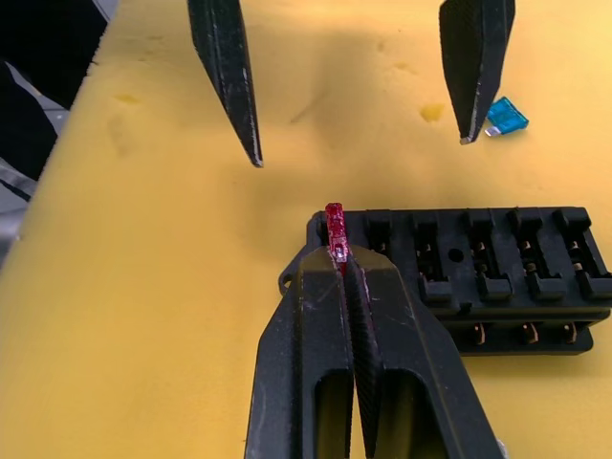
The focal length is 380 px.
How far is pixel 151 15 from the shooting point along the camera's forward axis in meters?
0.223

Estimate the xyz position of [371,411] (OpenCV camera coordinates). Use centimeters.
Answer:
(1.1, 3.3, 6.5)

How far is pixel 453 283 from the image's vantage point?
113 mm

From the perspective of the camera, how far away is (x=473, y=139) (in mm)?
125

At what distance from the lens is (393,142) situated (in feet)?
0.571

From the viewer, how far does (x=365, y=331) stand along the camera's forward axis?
0.065 meters

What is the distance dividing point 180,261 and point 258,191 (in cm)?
4.3

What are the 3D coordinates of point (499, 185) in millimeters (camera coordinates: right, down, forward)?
(84, -17, 163)

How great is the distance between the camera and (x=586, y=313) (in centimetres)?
11.1

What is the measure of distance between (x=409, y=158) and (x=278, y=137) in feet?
0.199

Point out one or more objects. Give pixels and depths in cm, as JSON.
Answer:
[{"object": "teal fuse", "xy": [505, 116], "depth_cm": 17.5}]

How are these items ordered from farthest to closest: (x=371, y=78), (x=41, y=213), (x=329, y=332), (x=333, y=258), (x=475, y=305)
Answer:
(x=371, y=78), (x=41, y=213), (x=475, y=305), (x=333, y=258), (x=329, y=332)

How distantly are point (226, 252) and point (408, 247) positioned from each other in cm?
6.8

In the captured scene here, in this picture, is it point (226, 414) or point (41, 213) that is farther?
point (41, 213)

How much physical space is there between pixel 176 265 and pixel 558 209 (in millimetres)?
135

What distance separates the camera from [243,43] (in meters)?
0.113

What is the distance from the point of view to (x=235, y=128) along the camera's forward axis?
0.118 metres

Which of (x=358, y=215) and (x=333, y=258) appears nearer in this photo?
(x=333, y=258)
